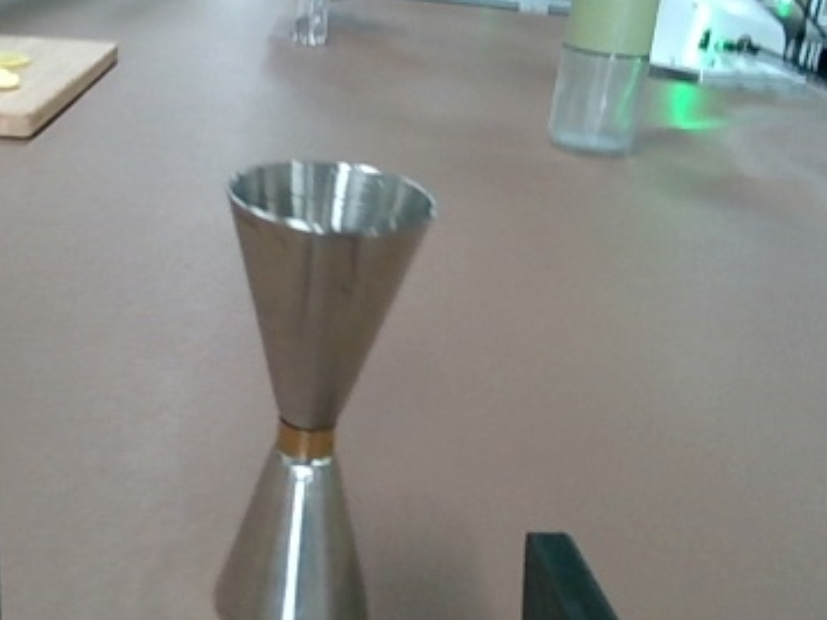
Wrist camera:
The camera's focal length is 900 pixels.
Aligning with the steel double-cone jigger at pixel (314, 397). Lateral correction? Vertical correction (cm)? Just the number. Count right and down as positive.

(+0.9, -1.6)

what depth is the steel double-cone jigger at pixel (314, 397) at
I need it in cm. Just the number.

20.4

